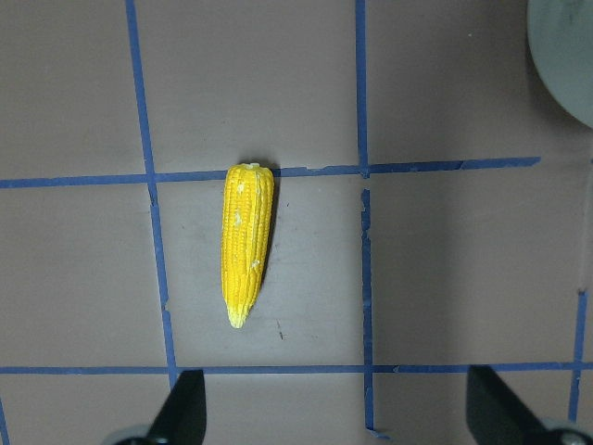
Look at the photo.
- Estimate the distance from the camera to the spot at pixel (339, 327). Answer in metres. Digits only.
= 0.501
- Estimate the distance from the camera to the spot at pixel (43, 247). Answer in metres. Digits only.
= 0.504
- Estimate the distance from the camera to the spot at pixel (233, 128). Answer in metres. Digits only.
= 0.463
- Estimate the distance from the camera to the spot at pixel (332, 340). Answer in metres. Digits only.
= 0.505
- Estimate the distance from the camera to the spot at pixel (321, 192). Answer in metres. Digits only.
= 0.471
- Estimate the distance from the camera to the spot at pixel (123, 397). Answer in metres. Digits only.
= 0.538
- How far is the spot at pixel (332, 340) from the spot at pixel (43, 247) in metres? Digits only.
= 0.357
